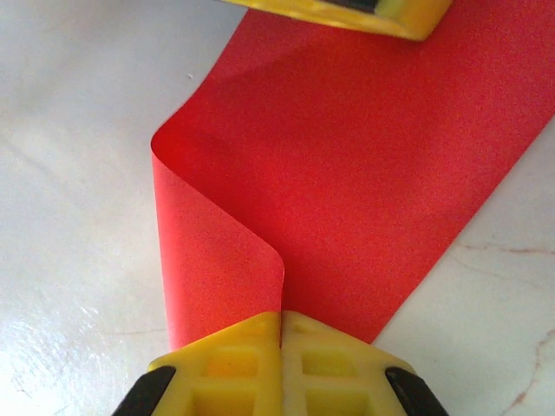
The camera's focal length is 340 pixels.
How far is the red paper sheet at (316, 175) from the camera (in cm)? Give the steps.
Real size ≈ 11.6 cm
Endpoints: (155, 184), (511, 166)
Size in the image = sqrt((511 - 155)^2 + (184 - 166)^2) = 356 px
Depth = focal length * real size / size in the image = 340 * 11.6 / 356 = 11.1 cm
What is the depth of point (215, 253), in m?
0.118
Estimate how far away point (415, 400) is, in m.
0.054
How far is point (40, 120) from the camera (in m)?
0.172
